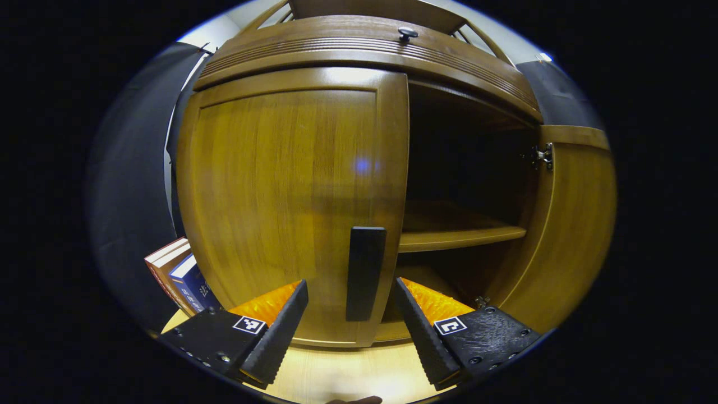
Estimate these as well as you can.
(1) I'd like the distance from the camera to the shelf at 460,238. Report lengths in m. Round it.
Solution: Around 0.20 metres
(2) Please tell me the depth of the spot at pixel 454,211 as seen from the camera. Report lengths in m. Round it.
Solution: Around 0.35 metres
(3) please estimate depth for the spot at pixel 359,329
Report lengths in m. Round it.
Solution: Around 0.24 metres
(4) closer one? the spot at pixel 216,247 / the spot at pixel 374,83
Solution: The spot at pixel 374,83
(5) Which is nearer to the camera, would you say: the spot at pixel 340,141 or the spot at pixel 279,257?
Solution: The spot at pixel 340,141
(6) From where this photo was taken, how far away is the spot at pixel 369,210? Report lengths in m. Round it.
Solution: Around 0.18 metres
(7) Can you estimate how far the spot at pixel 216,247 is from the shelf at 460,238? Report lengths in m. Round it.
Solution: Around 0.32 metres
